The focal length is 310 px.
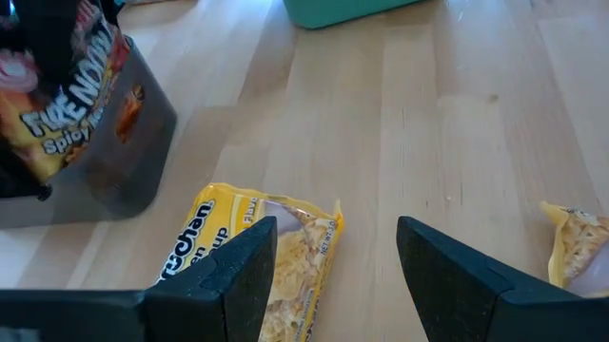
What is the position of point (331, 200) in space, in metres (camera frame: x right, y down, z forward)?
(0.019, 0.021, 0.240)

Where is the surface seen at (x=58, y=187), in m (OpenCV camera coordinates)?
(-0.172, 0.009, 0.210)

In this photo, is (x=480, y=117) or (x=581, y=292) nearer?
(x=581, y=292)

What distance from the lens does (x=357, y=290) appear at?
20.6cm

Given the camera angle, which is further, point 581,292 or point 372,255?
point 372,255

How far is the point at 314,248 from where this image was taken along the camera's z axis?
0.192 metres

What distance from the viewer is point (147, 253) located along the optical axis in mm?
246

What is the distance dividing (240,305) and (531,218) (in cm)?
21.5

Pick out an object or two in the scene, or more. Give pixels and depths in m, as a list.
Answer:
- yellow packet [299, 259]: 0.189 m

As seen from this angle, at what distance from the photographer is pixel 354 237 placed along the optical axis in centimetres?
22.3

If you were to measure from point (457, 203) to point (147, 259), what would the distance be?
24.1cm

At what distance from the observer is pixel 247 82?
323 millimetres

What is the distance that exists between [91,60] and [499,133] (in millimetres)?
303

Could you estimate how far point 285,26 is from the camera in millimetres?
360

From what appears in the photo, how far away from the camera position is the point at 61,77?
19.1cm

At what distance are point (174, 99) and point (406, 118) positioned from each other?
24.1 cm

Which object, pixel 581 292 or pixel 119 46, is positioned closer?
pixel 581 292

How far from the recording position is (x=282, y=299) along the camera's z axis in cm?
17.7
